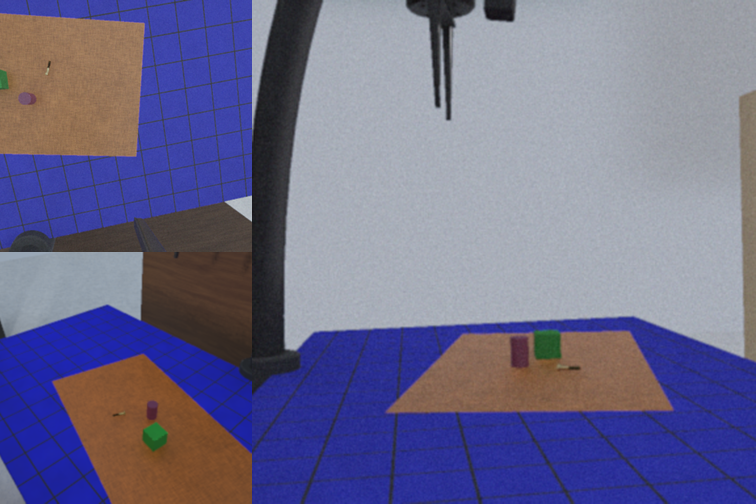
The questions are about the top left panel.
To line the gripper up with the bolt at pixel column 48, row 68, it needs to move 6.9 centimeters to the left.
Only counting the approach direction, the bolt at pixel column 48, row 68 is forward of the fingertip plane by 29.2 centimeters.
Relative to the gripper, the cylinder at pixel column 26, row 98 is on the left.
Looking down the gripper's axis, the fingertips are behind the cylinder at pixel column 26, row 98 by 26.1 centimeters.
